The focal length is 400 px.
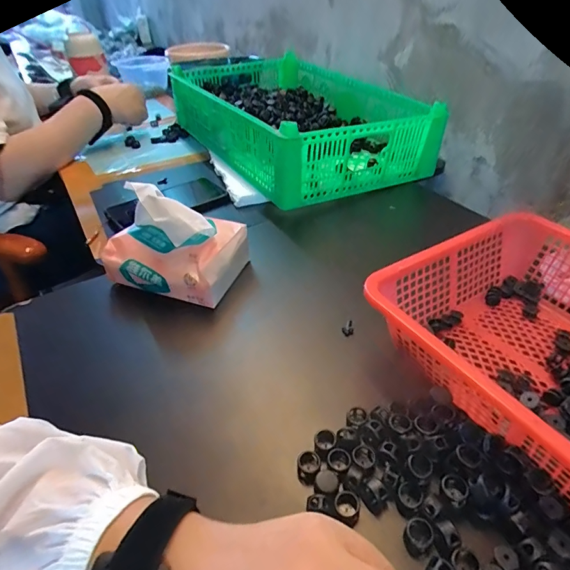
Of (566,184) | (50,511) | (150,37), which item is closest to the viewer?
(50,511)

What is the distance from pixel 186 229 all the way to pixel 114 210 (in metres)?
0.26

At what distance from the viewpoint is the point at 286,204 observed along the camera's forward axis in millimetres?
558

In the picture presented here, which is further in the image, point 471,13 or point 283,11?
point 283,11

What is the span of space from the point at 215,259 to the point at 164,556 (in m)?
0.28

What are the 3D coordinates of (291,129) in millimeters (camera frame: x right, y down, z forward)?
(7, -191, 495)

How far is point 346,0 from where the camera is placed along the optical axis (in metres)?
0.81

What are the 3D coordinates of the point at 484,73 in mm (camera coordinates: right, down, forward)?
(297, -315, 599)

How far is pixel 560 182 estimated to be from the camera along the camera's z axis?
1.843ft

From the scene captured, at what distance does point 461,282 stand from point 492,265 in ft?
0.16

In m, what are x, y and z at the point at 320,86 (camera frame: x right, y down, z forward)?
(0.074, -0.413, 0.837)

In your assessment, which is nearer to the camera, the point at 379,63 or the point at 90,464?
the point at 90,464

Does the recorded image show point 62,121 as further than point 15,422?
Yes

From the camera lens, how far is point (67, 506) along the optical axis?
0.21m

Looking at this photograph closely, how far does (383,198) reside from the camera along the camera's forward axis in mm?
624

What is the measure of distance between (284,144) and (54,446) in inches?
15.91

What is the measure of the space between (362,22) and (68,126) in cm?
59.7

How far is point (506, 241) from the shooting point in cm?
41.2

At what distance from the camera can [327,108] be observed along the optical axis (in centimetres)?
80.8

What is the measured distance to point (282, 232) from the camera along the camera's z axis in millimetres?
582

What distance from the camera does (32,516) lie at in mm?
205

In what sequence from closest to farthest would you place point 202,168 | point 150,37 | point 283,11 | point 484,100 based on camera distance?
point 484,100 → point 202,168 → point 283,11 → point 150,37

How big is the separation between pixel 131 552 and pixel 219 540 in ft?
0.14
